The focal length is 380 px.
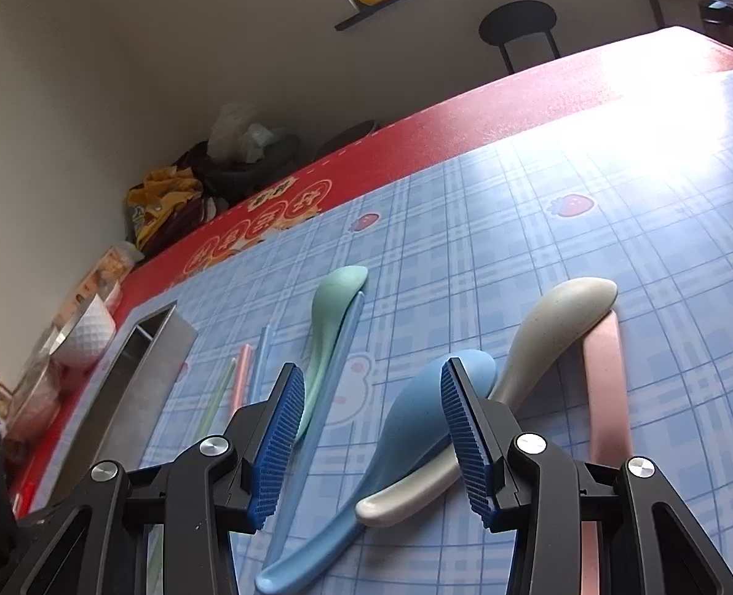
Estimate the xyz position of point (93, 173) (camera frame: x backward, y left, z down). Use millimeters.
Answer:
(-924, 861, -380)

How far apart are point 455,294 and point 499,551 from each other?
0.138 m

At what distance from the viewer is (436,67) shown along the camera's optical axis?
1.009 metres

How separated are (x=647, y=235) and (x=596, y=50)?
39.0cm

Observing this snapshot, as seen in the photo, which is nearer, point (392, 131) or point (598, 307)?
point (598, 307)

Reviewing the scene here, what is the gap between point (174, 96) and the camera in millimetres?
1149

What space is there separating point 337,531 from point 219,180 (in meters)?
1.088

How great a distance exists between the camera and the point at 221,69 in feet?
3.546

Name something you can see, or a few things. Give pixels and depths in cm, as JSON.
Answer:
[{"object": "blue spoon", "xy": [406, 439], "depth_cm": 14.6}, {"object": "white spoon", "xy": [548, 341], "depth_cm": 13.5}]

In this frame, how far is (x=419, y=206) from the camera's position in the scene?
0.300 metres

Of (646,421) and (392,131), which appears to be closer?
(646,421)

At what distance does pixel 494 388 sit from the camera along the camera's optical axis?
14.7cm

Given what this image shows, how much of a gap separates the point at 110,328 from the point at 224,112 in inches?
31.02

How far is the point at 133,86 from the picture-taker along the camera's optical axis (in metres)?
1.083

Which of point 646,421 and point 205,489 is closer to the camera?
point 205,489

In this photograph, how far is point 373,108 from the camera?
1131 mm

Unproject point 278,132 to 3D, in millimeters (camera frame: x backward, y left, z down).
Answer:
(-1106, 282, -522)

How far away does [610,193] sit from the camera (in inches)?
7.56
